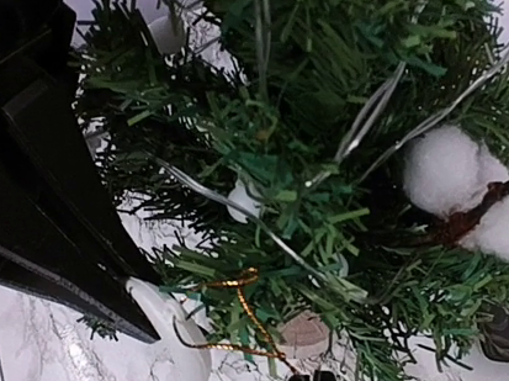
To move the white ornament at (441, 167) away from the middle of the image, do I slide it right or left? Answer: Right.
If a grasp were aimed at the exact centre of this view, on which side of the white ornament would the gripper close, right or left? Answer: Left.
